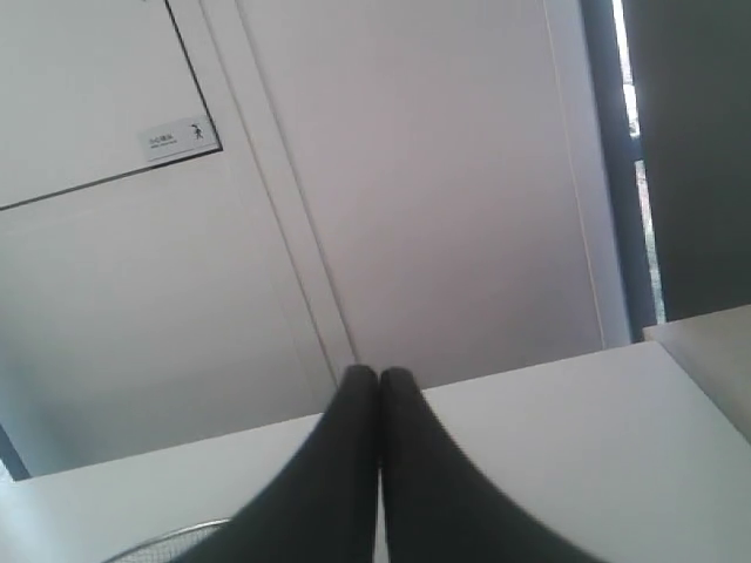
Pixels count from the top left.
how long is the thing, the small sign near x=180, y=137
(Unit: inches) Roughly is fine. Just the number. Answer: 6
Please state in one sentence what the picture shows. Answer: The picture shows a plain white surface in front of pale upright panels, with the dark jaws of a gripper rising from the bottom edge.
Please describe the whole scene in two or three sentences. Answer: A pale, mostly bare surface extends towards large light-coloured upright panels, one of which bears a small sign with a figure on it. Dark gripper jaws rise from the bottom of the view, and part of a curved rim is visible to their left. A dark upright panel stands at the right side.
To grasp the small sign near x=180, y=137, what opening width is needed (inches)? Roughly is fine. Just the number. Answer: 3
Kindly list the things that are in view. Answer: A white surface, pale upright panels, a small sign, a dark panel, part of a curved rim and dark gripper jaws are in view.
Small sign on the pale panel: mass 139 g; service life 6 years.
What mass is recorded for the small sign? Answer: The recorded mass of the small sign is 139 g.
